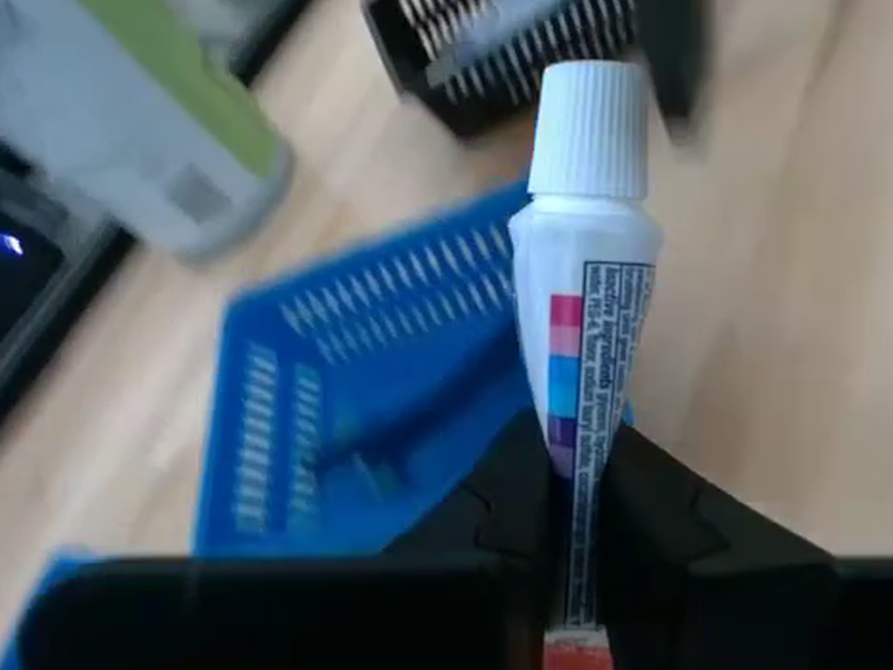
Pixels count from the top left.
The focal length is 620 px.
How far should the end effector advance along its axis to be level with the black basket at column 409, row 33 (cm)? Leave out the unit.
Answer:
30.9
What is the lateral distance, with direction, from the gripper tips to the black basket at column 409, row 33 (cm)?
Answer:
left by 7.1
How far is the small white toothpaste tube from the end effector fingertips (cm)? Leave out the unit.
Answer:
4.2
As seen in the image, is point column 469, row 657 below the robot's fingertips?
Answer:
yes
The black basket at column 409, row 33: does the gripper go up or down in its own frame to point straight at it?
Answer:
up
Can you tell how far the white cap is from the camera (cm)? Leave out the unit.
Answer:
8.4
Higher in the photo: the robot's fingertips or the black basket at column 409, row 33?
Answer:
the black basket at column 409, row 33
